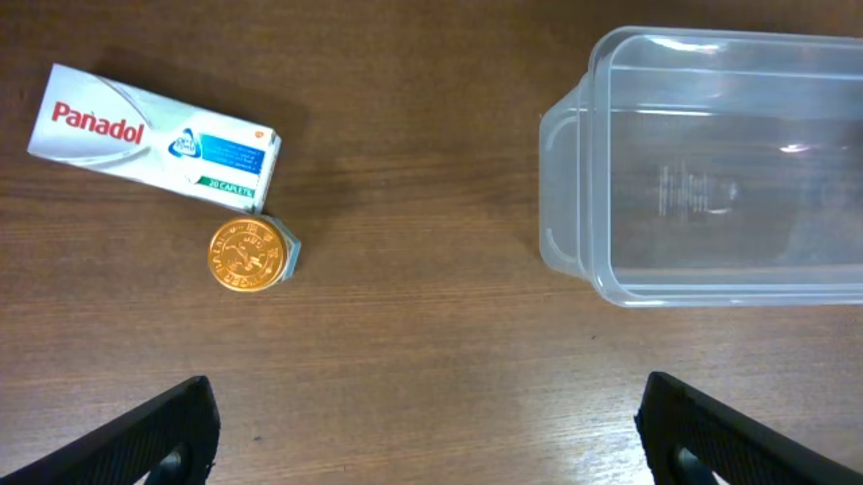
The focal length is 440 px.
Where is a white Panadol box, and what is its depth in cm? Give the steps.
Position in the image: (115, 130)
Opposite edges: (143, 182), (168, 98)
Size in the image = √((168 − 143)² + (182 − 98)²) = 88 px
Physical size ≈ 4.9 cm
Depth = focal length × physical size / size in the image = 440 × 4.9 / 88 = 24.5 cm
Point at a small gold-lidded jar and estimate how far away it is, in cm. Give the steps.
Position in the image: (252, 253)
Opposite edges: (254, 217), (254, 290)
Size in the image = 290 − 217 = 73 px
Physical size ≈ 3.8 cm
Depth = focal length × physical size / size in the image = 440 × 3.8 / 73 = 22.9 cm
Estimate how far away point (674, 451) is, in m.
0.083
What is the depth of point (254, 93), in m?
0.277
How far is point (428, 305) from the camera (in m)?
0.293
